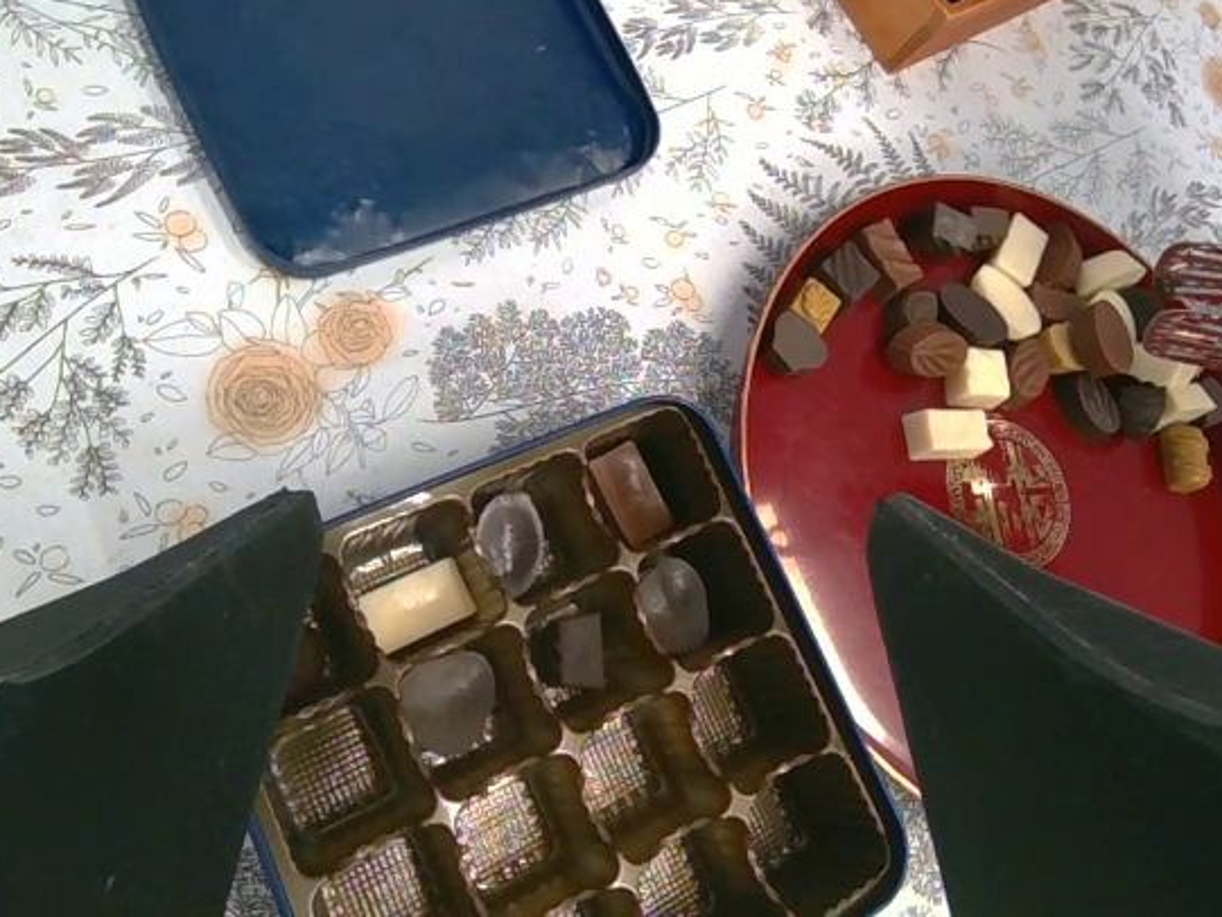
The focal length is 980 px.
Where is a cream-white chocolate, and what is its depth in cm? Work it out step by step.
Pixel: (945, 432)
Edge pixels: (904, 434), (988, 434)
Size in the image = 988 - 904 = 84 px
True size ≈ 3.8 cm
Distance = focal length · true size / size in the image = 980 · 3.8 / 84 = 44.3 cm
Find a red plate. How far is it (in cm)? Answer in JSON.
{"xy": [1184, 554], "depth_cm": 47.4}
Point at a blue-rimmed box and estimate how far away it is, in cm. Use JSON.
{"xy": [665, 791], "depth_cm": 33.5}
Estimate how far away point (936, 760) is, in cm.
11.9
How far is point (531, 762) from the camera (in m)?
0.30
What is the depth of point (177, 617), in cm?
10.0
